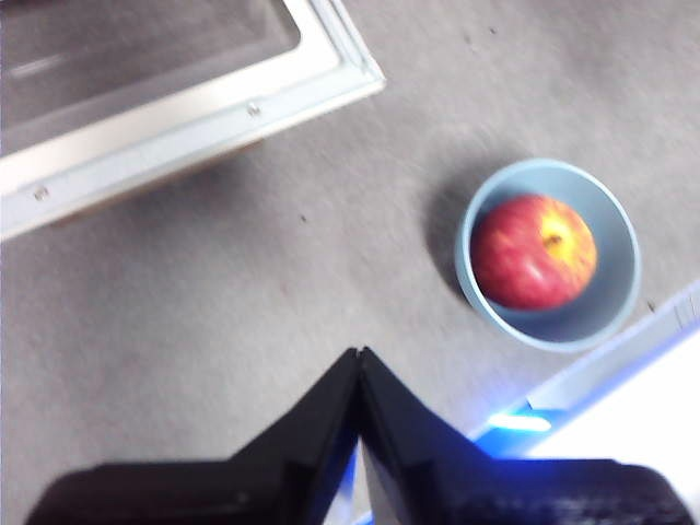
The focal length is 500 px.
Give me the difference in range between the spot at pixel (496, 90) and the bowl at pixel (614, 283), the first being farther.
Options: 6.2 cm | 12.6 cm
6.2 cm
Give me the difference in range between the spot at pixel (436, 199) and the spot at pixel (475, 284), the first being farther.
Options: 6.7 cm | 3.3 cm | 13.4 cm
6.7 cm
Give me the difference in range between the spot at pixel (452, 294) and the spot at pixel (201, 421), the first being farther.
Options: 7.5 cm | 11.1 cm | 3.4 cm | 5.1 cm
5.1 cm
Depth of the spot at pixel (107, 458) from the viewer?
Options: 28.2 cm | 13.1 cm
28.2 cm
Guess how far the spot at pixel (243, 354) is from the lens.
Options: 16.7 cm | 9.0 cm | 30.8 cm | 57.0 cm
30.8 cm
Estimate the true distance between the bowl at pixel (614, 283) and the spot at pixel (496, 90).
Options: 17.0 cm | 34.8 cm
17.0 cm
